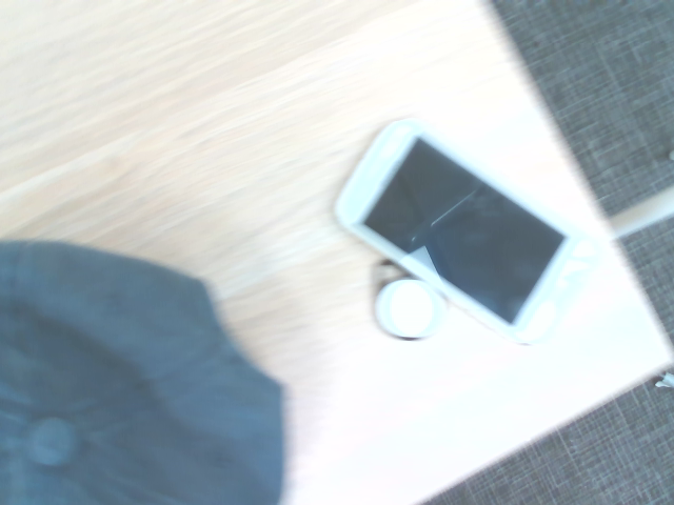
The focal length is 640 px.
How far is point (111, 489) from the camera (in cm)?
28.7
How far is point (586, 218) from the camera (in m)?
0.354
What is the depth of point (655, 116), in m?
1.109
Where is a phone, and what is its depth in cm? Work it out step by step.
Location: (507, 258)
Edges: (361, 160), (568, 298)
Apparent span = sqrt((568 - 361)^2 + (298 - 160)^2) = 249 px
True span: about 13.4 cm
Depth = focal length * true span / apparent span = 640 * 13.4 / 249 = 34.4 cm
